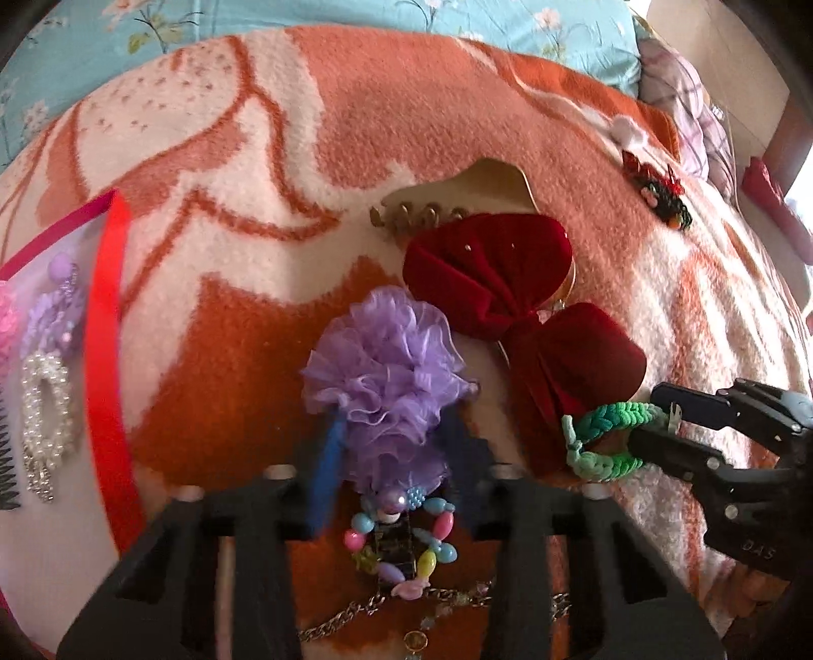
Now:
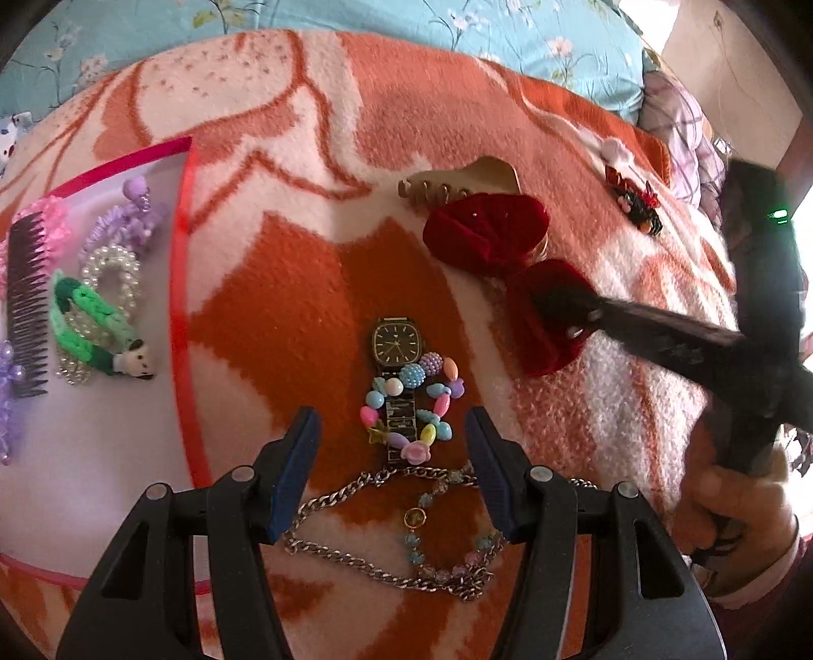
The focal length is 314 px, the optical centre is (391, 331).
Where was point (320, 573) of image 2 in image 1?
out of view
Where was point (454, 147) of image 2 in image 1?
[441, 148]
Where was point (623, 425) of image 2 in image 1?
[662, 505]
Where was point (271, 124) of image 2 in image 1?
[214, 151]
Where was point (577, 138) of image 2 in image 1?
[584, 119]
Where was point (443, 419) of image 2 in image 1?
[446, 541]
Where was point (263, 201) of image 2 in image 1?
[202, 260]
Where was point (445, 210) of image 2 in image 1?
[430, 246]
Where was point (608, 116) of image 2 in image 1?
[610, 91]
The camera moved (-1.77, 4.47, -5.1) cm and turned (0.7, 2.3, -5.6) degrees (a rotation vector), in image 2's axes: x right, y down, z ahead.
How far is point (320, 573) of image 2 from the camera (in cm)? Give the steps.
In image 1: out of view, so can't triangulate
Estimated depth ≈ 10.8 cm
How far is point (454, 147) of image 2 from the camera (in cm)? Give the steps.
In image 1: (441, 148)
Lens distortion: too large to triangulate
Estimated depth ≈ 26.1 cm
